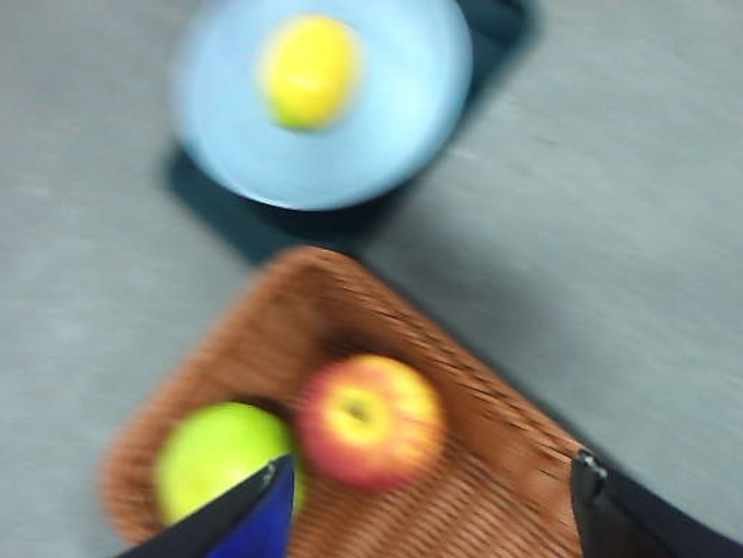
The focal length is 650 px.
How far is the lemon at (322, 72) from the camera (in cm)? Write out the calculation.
Physical span ~ 6.7 cm
Opposite edges: (257, 72), (360, 72)
Span in pixels = 360 - 257 = 103 px
Depth = focal length * physical span / span in pixels = 650 * 6.7 / 103 = 42.3 cm
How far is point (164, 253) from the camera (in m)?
0.48
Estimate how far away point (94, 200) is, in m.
0.51
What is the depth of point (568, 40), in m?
0.45
